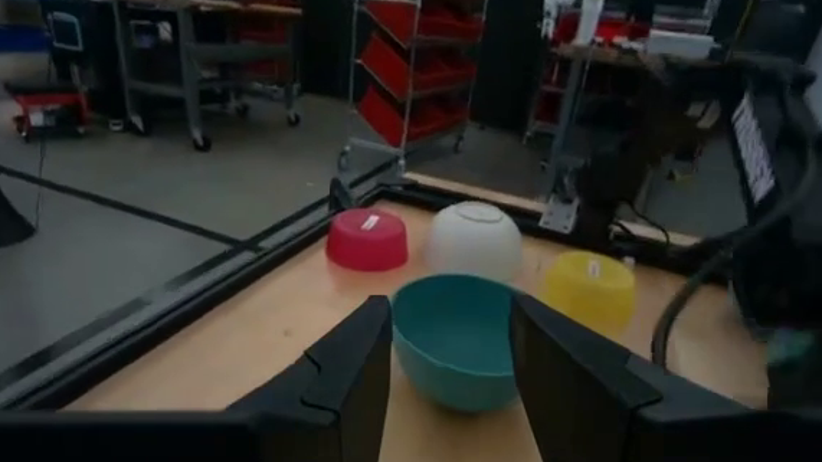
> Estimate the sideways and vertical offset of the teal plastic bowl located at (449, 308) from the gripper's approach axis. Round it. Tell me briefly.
Shift 3 cm to the right and 18 cm down.
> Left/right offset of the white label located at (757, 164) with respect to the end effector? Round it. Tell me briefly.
About 22 cm to the right.
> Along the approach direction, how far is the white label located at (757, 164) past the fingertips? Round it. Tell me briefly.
The white label located at (757, 164): 21 cm.
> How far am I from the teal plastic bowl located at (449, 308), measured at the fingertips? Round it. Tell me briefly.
Estimated at 38 cm.
